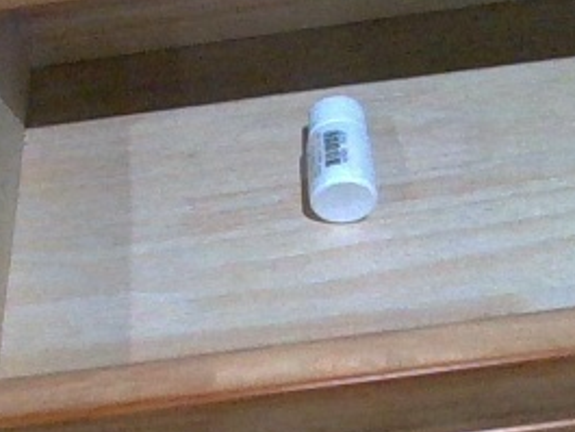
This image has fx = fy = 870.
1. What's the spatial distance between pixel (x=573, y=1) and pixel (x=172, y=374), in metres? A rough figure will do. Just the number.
0.36
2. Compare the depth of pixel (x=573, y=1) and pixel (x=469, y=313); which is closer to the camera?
pixel (x=469, y=313)
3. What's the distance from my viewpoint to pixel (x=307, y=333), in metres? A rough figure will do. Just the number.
0.36
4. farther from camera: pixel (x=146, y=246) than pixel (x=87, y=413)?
Yes.
